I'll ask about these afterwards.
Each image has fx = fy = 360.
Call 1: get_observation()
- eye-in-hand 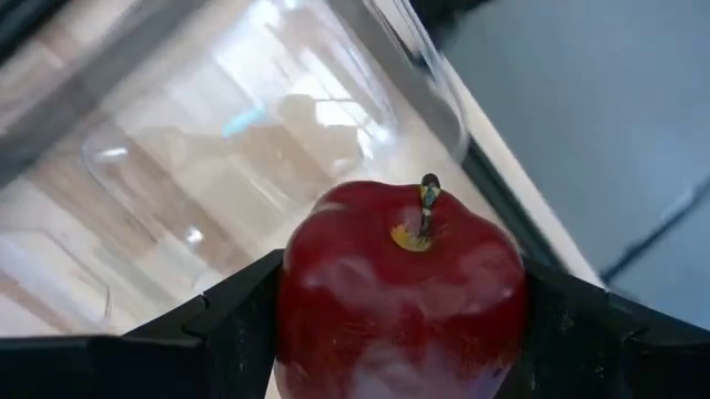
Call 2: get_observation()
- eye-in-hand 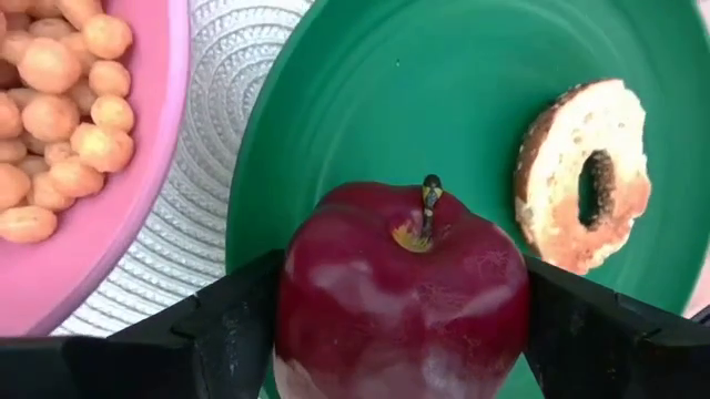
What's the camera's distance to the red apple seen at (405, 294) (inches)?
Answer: 2.9in
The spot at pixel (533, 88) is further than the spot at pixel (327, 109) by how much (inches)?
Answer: 1.5in
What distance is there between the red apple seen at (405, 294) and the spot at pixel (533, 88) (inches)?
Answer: 5.8in
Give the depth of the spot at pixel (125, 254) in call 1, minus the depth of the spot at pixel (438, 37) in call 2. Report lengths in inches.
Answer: 5.8in
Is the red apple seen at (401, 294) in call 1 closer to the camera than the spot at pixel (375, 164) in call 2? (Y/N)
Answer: Y
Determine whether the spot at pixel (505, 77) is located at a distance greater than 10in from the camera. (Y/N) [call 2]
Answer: N
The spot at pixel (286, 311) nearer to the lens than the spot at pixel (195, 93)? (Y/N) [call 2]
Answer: Y
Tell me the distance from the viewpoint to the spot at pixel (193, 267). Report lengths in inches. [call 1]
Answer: 12.4in
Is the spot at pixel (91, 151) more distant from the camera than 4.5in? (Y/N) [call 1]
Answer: Y
